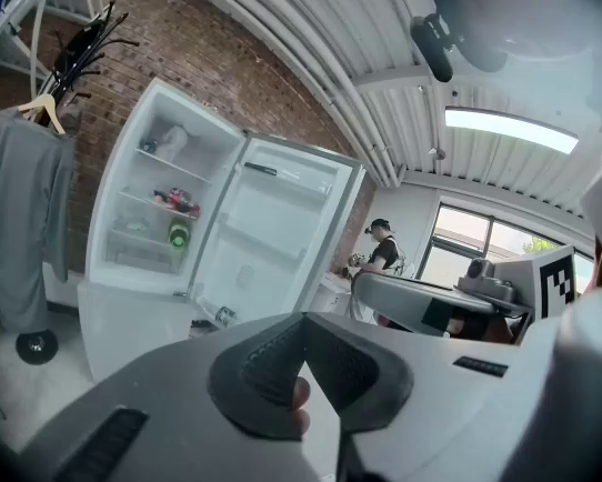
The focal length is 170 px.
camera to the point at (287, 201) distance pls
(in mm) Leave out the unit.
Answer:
583
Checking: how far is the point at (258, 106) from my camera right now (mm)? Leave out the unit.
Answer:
1110
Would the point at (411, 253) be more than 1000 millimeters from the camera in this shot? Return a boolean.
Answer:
true
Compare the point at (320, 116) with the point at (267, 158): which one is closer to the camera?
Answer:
point at (267, 158)
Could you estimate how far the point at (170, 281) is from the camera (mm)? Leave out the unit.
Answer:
699
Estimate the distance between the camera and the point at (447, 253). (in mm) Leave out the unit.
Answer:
2246
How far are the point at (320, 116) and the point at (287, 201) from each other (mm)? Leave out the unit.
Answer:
1565
